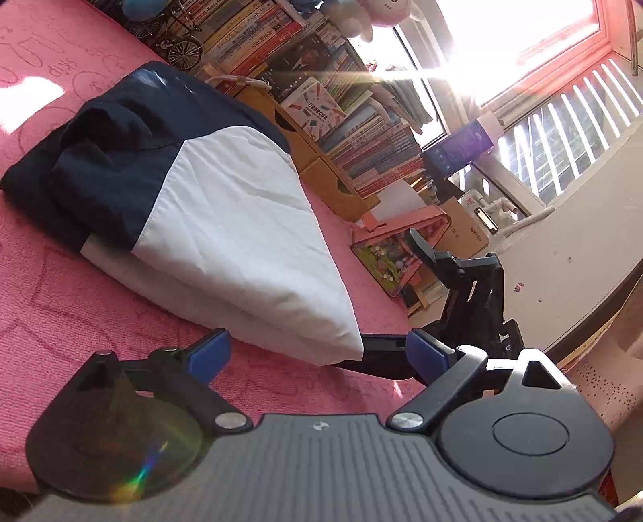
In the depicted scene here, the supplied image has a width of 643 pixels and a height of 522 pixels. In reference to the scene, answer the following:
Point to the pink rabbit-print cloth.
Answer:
[60, 313]

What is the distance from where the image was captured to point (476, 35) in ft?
2.235

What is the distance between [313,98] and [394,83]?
0.843 ft

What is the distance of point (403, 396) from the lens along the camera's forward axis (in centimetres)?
39.4

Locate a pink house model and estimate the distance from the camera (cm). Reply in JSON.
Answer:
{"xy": [394, 249], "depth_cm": 72.5}

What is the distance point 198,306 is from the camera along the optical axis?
15.5 centimetres

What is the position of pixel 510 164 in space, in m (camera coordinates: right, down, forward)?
(0.692, -0.351, 0.891)

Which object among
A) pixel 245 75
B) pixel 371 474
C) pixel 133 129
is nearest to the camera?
pixel 371 474

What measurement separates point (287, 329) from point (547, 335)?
2.401ft

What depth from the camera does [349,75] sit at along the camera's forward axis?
609 mm

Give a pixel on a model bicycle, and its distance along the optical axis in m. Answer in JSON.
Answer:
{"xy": [176, 43], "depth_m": 0.390}

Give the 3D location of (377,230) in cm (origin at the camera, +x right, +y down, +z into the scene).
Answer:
(14.2, -7.4, 72.9)

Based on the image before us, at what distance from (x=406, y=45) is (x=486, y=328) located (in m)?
0.834

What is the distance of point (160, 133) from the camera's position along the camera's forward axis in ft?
0.509

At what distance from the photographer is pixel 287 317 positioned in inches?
6.88

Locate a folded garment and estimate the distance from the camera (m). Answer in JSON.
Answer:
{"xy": [225, 209], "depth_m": 0.169}

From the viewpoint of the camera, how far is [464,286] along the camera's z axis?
0.197 metres

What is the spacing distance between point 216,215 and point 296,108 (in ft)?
1.629

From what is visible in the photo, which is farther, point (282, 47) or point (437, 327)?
point (282, 47)

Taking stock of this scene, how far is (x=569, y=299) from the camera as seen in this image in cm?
57.5

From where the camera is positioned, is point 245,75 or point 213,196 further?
point 245,75
